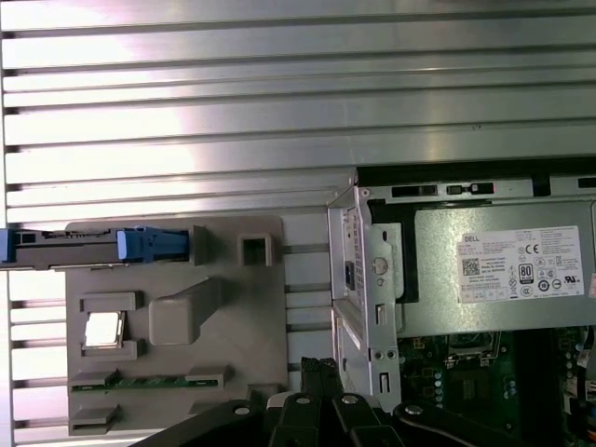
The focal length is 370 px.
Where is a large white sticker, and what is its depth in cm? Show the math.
Position in the image: (516, 264)
Endpoints: (458, 268), (581, 260)
Size in the image = sqrt((581 - 458)**2 + (268 - 260)**2) = 123 px
Real size ~ 7.7 cm
Depth = focal length * real size / size in the image = 370 * 7.7 / 123 = 23.2 cm
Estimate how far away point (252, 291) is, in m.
0.368
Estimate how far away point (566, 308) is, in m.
0.221
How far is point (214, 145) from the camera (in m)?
0.378
